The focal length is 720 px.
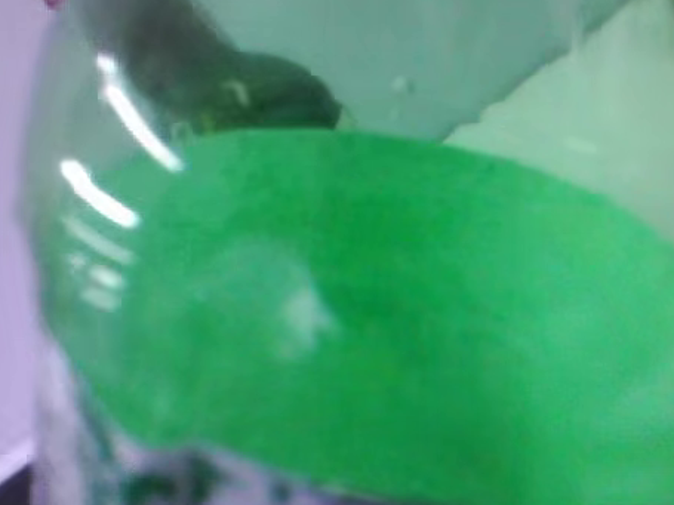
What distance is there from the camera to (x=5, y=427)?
502mm

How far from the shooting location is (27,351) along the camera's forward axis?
0.480 metres

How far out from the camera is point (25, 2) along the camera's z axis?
0.372 metres

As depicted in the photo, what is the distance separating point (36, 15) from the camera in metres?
0.375

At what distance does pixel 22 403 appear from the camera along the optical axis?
1.628 feet

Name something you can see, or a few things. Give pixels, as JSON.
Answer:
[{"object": "green bottle", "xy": [399, 330]}]
